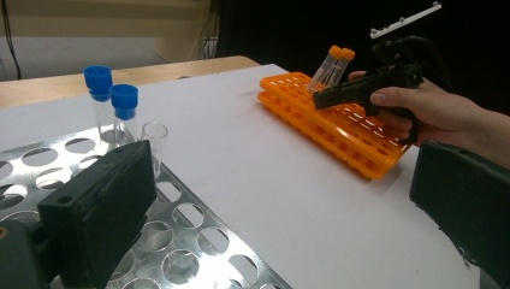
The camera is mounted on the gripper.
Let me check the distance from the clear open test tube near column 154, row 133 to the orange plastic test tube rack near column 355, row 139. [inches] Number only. 11.1
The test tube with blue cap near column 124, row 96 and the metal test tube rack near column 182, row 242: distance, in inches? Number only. 3.7
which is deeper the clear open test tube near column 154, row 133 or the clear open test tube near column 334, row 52 clear open test tube near column 334, row 52
